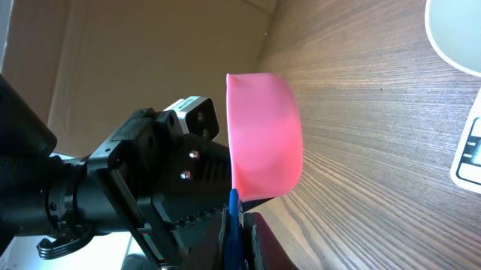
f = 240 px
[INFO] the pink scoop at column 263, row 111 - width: 3 centimetres
